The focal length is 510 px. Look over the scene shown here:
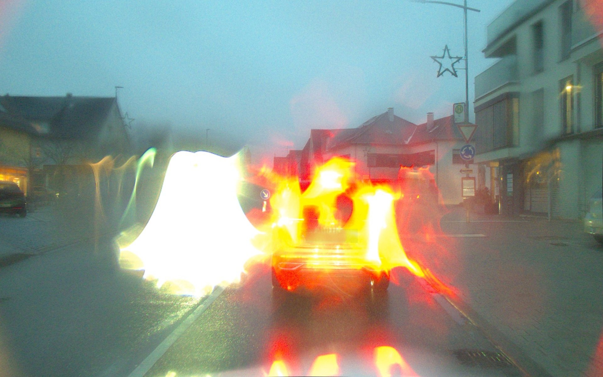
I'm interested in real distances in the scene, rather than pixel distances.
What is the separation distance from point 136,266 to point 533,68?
22.1 metres

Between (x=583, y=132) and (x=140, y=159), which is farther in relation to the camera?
(x=140, y=159)

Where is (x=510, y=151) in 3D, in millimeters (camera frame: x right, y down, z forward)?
(10381, -1637, 25842)

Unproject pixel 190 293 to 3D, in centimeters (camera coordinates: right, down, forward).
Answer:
(-168, 149, 734)

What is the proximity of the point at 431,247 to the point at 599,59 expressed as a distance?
1255 cm

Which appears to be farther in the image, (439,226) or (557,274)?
(439,226)

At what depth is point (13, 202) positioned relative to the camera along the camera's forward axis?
799 inches

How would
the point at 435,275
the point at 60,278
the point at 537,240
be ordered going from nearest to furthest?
the point at 60,278, the point at 435,275, the point at 537,240

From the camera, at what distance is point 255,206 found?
22363 millimetres

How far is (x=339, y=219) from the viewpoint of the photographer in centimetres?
708

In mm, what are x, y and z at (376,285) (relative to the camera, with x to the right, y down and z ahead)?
(1052, 1434, 7634)

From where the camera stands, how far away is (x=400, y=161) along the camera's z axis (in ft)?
221

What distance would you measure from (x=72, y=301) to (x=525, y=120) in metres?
23.9

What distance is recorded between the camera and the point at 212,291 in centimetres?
742

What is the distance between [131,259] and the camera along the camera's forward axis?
1025cm

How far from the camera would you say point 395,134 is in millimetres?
69887

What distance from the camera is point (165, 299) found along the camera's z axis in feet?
22.1

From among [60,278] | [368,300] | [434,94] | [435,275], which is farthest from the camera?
[434,94]

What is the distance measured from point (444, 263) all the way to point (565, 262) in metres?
2.17

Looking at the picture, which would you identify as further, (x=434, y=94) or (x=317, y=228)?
(x=434, y=94)

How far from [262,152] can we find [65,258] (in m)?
12.7

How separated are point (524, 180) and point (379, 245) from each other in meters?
21.4

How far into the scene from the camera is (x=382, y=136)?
68283 mm
